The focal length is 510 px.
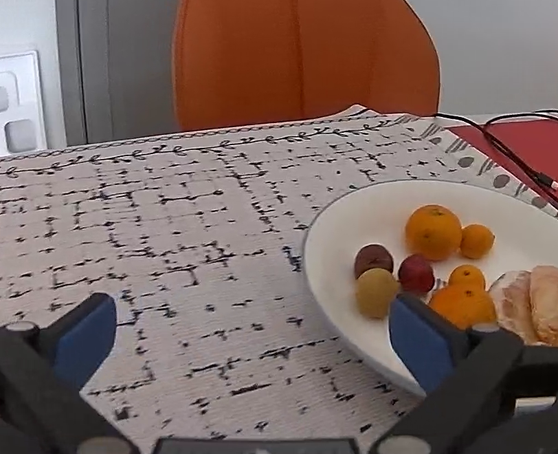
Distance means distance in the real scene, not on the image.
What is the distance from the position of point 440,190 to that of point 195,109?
15.50 inches

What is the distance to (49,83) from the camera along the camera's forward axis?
148.5 cm

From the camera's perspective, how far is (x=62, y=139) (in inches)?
62.99

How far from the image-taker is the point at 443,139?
0.502 metres

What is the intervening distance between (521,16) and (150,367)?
1.027 meters

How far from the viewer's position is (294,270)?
0.329 meters

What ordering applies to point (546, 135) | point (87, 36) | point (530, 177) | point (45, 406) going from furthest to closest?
point (87, 36)
point (546, 135)
point (530, 177)
point (45, 406)

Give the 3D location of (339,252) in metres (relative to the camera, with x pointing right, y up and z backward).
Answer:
(0.037, -0.016, -0.310)

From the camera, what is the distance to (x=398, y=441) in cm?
6.5

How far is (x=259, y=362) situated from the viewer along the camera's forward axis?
0.864 feet

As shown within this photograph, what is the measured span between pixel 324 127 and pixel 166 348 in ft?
1.070

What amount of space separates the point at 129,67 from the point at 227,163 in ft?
4.231

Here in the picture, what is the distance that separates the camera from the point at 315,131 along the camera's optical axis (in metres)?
0.517

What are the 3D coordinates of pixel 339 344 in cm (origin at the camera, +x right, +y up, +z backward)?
(3.4, -6.5, -27.9)

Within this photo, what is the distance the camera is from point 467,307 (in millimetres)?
252

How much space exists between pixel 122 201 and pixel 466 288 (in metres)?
0.253

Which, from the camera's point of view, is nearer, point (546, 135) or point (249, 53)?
point (546, 135)

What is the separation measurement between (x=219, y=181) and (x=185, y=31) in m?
0.326

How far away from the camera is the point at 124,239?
1.108 feet

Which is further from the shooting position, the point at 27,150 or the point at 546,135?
the point at 27,150

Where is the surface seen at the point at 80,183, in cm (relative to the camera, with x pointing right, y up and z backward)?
(-16.4, 3.4, -40.0)

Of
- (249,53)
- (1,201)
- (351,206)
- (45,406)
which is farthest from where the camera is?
(249,53)

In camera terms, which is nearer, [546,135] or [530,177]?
[530,177]
